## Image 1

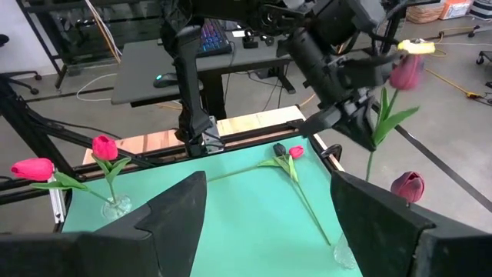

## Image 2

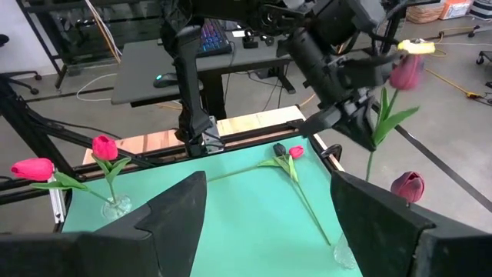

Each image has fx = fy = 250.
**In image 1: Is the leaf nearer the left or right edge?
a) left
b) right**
b

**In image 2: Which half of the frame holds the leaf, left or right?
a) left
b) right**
b

